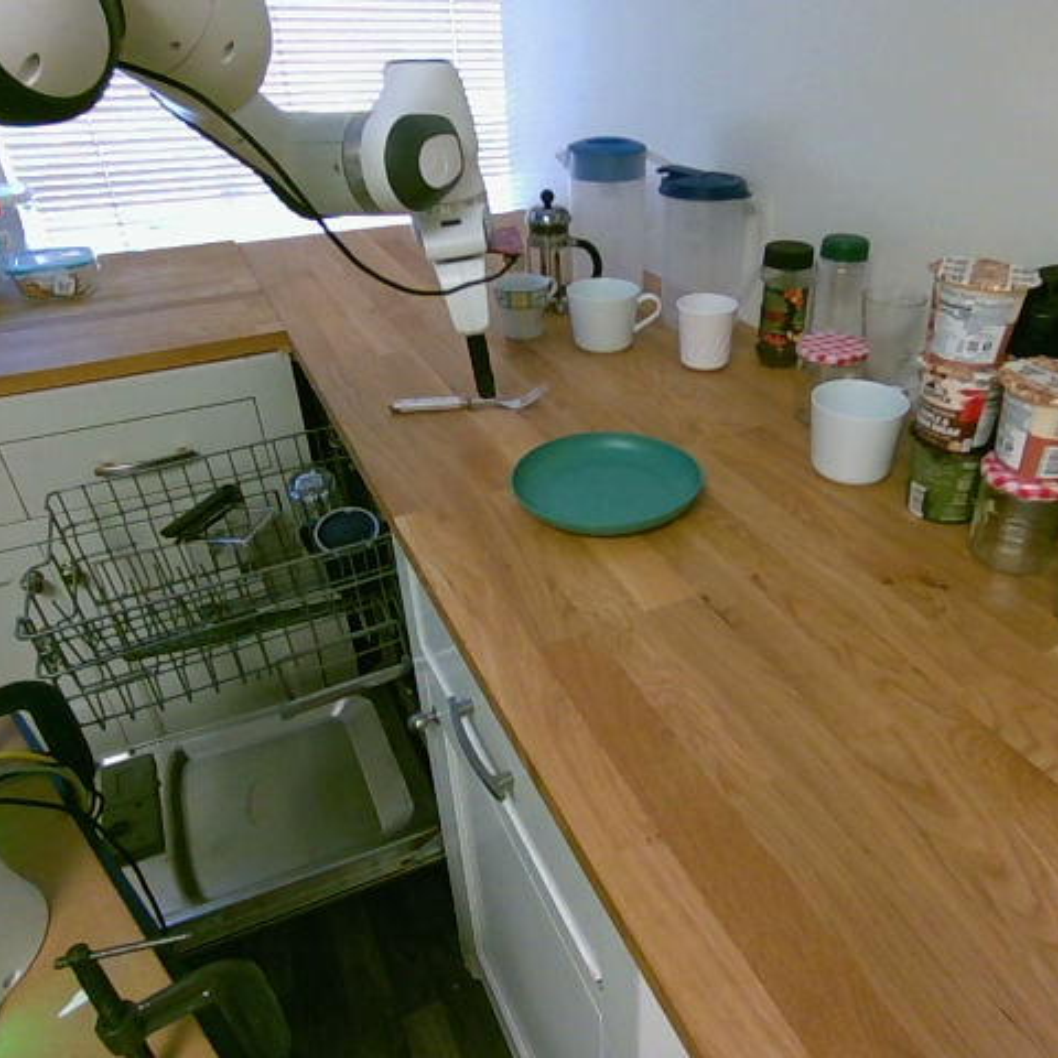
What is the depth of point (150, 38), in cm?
54.4
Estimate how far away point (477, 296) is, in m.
0.881
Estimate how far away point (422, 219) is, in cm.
88.8
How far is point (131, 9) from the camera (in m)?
0.522
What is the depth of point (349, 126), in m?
0.780
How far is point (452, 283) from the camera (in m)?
0.872
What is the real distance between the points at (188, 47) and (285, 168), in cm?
24.3
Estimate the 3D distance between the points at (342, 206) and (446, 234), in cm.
10.2
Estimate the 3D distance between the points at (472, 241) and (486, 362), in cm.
14.6
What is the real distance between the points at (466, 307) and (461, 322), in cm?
1.7
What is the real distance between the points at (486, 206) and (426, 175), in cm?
12.0
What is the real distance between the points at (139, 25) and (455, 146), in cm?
32.8
